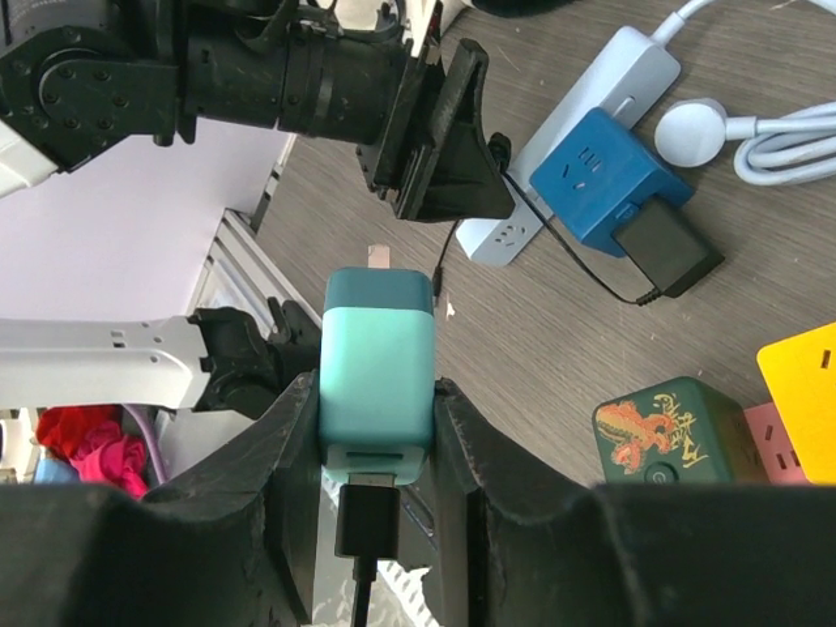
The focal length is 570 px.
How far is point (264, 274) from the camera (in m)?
0.684
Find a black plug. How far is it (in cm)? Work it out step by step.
Position in the image: (672, 254)
Edges: (638, 215), (697, 281)
Size in pixels = √((697 − 638)² + (281 − 215)²) = 89 px
Actual size ≈ 4.9 cm
Distance from the camera = focal length × actual size / size in pixels = 570 × 4.9 / 89 = 31.4 cm
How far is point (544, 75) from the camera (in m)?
0.424
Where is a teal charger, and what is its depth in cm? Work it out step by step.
Position in the image: (379, 320)
Edges: (374, 473), (379, 269)
Size in pixels = √((379 − 374)² + (473 − 269)²) = 204 px
Actual size ≈ 4.8 cm
Distance from the camera = focal length × actual size / size in pixels = 570 × 4.8 / 204 = 13.4 cm
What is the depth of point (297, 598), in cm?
8.3
